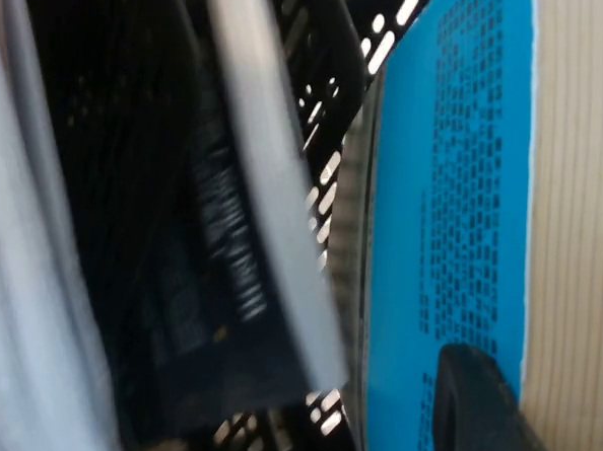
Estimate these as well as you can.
### By what amount is the point at x=441, y=409 deeper than the point at x=481, y=404? A rough figure will do. Reply in plain English.
The additional distance from the camera to the point at x=441, y=409, beyond the point at x=481, y=404, is 2 cm.

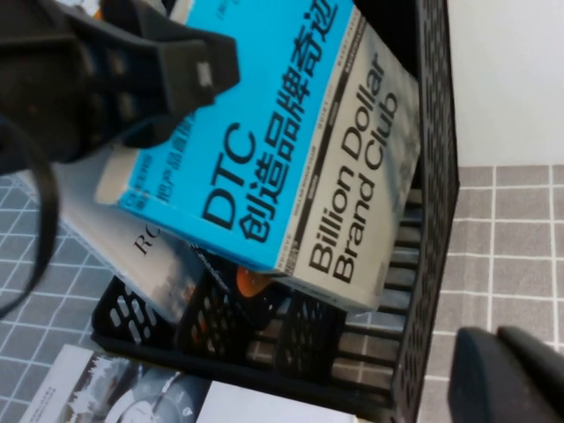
### By what amount is the point at x=116, y=285 deeper than the cyan-and-grey paperback near x=291, y=150? A rough figure will do. Reply in plain English.
The additional distance from the camera to the point at x=116, y=285, beyond the cyan-and-grey paperback near x=291, y=150, is 14 cm.

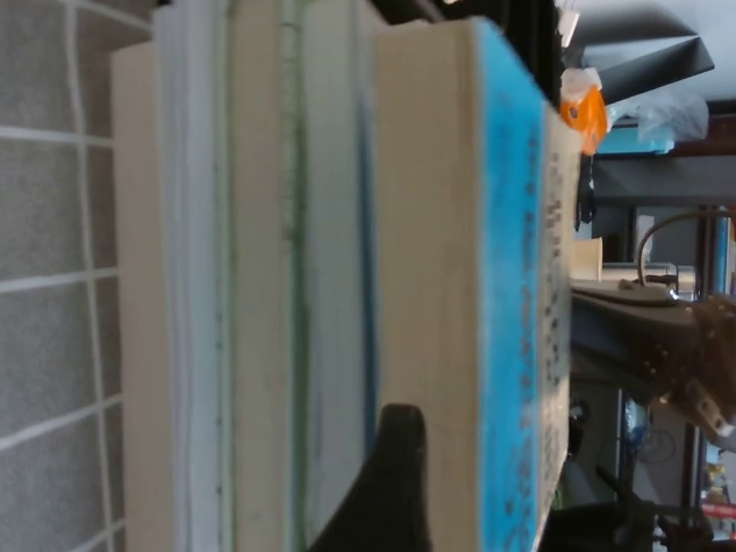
### By what amount is the point at x=328, y=379 deeper than the point at x=474, y=295? A rough figure will do. Reply in plain English.
The additional distance from the camera to the point at x=328, y=379, beyond the point at x=474, y=295, is 4 cm.

